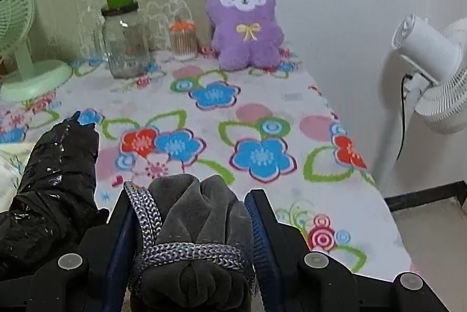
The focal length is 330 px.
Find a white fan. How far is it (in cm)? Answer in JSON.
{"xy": [459, 63], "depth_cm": 51.6}
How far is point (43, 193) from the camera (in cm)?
13.4
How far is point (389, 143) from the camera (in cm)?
89.0
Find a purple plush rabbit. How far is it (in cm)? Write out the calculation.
Pixel: (240, 3)
Endpoints: (214, 23), (274, 15)
Size in pixels = √((274 − 214)² + (23 − 15)²) = 61 px
Real size ≈ 11.8 cm
Depth = focal length × real size ÷ size in pixels = 330 × 11.8 ÷ 61 = 63.8 cm
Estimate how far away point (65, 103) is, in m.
0.566
